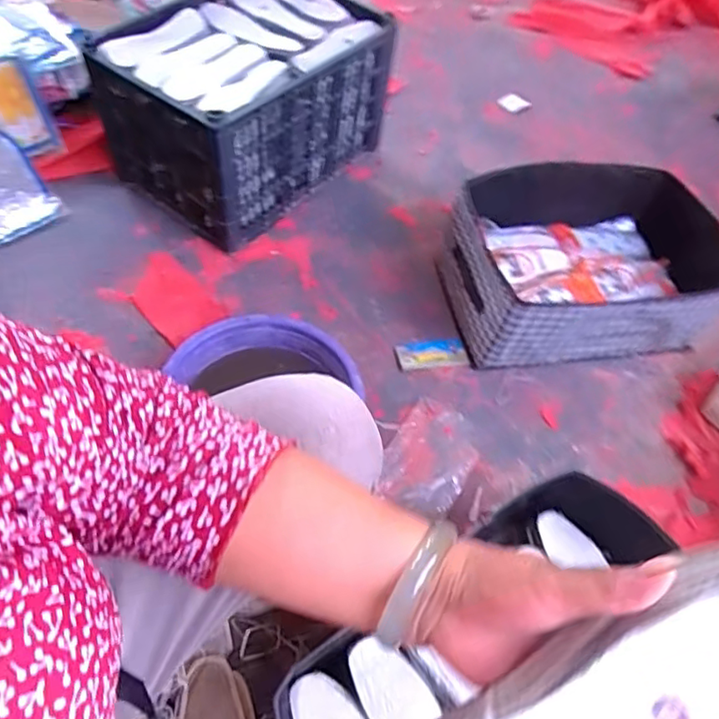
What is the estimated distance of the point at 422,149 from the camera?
1456 mm

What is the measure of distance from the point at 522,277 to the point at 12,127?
1.089 meters

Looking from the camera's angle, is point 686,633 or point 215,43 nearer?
point 686,633

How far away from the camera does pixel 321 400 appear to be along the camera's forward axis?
42.1 cm

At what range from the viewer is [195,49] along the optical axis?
111.5cm

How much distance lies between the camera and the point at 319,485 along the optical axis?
325mm

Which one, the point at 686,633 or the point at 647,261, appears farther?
the point at 647,261

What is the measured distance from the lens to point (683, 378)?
108.8 cm

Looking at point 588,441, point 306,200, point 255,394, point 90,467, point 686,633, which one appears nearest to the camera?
point 686,633

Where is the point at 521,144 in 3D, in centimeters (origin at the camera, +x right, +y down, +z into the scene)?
(41.0, -54.4, 155.7)

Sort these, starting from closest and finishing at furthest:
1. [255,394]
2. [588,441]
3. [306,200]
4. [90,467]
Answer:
[90,467]
[255,394]
[588,441]
[306,200]

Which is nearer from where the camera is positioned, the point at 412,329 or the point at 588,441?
the point at 588,441

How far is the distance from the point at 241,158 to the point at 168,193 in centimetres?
24.3

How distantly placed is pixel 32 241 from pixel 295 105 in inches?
23.94

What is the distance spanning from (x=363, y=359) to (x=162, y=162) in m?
0.555

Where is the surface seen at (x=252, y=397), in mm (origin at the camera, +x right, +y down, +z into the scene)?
(-79, 28, 428)

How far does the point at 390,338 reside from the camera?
1.076 meters

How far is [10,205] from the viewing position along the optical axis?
122.3cm

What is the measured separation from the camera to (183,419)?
32.7 cm

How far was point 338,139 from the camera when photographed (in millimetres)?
1260

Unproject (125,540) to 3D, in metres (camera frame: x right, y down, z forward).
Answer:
(-0.132, 0.102, 0.323)

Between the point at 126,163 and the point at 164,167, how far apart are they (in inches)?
5.65

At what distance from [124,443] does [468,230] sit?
0.817 meters
